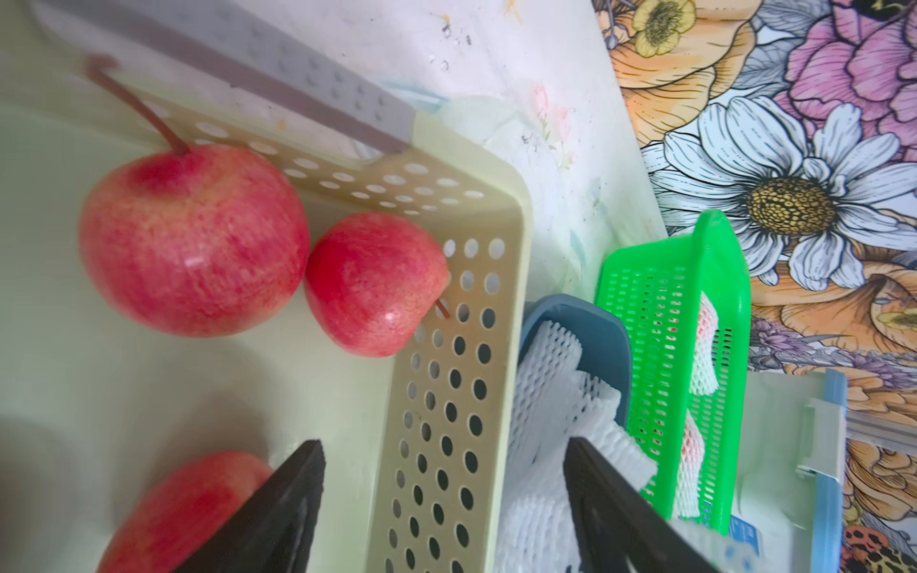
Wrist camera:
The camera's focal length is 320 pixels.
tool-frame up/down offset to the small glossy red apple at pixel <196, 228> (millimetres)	up by 58
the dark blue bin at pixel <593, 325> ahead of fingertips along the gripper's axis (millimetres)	145
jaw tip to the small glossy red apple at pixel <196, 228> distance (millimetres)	96
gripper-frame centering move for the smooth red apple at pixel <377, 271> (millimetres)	left by 27, up by 35
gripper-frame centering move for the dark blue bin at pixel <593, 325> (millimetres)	right by 113, down by 56
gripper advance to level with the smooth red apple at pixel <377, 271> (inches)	1.9
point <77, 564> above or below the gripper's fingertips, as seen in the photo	below
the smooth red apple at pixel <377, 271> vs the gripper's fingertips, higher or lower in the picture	higher
